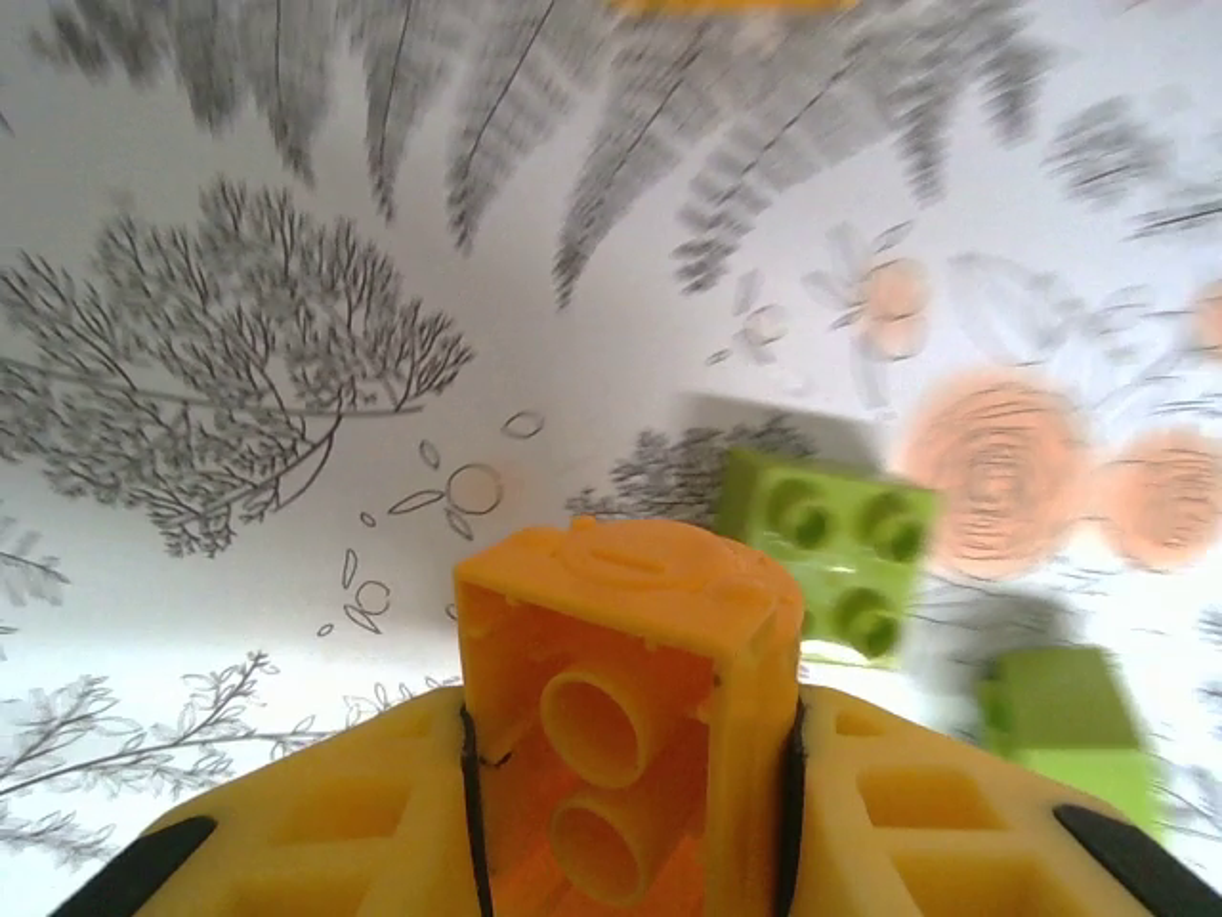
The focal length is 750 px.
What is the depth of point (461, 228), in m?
0.119
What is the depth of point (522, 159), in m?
0.118
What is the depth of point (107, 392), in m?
0.115
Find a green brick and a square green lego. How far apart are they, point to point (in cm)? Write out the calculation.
Green brick: at (1054, 707), depth: about 13.1 cm
Square green lego: at (846, 533), depth: about 11.8 cm
Offset across the image: about 5.3 cm
Depth offset = 13.1 - 11.8 = 1.3 cm
Total distance = sqrt(offset across the image^2 + depth offset^2) = sqrt(5.3^2 + 1.3^2) = 5.5 cm
